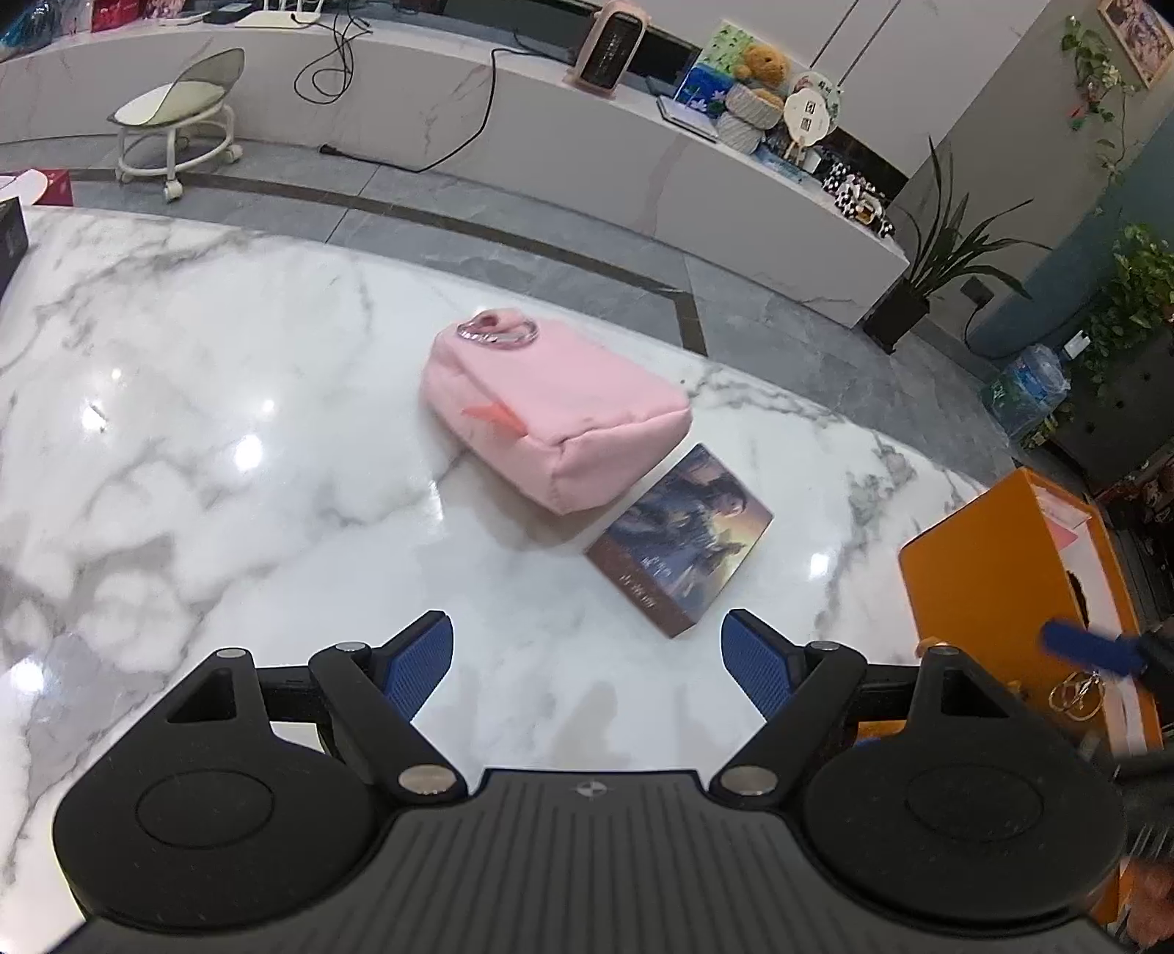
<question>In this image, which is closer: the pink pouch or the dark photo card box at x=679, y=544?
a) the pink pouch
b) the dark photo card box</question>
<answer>a</answer>
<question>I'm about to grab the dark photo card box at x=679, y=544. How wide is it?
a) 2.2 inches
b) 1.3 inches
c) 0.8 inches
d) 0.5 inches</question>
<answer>a</answer>
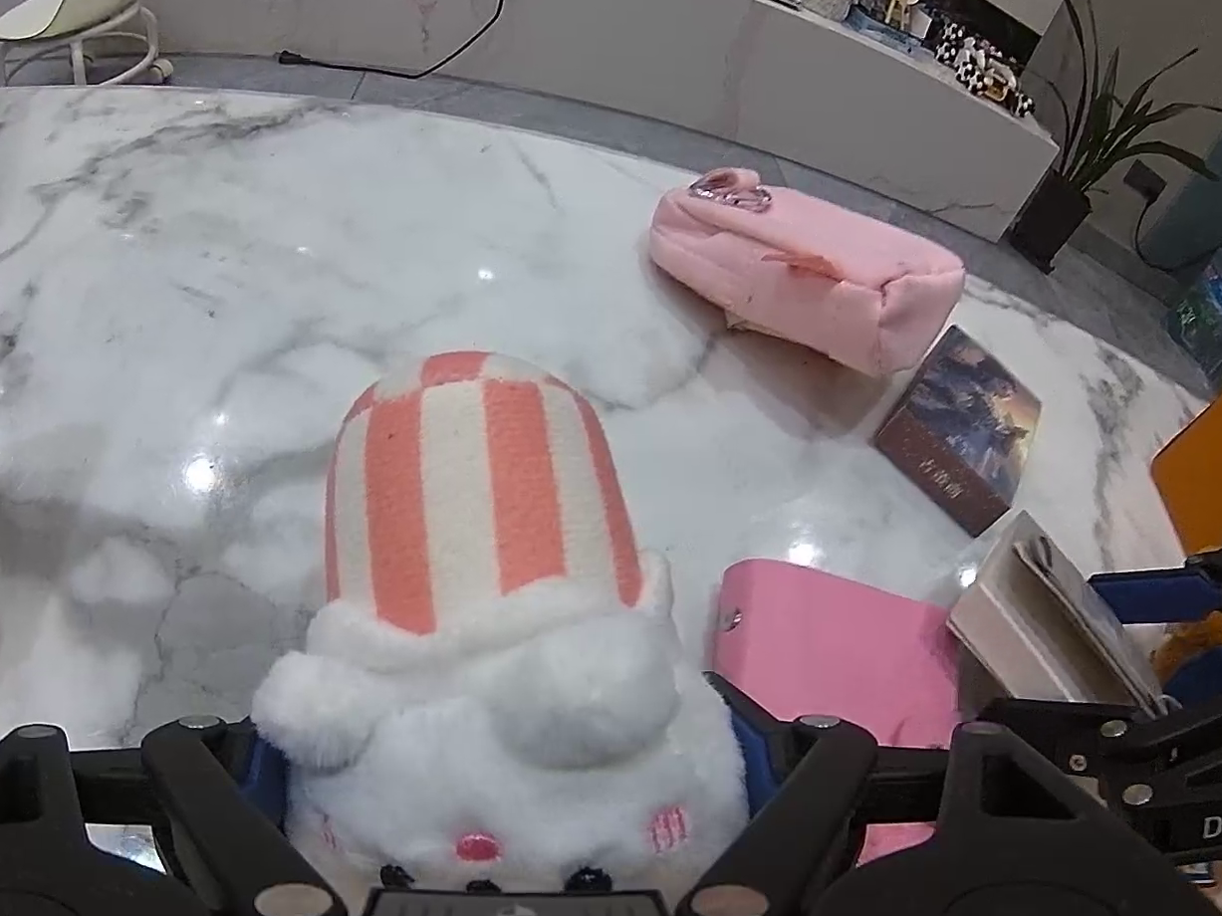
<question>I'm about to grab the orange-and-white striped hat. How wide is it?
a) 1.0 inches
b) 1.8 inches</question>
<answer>b</answer>
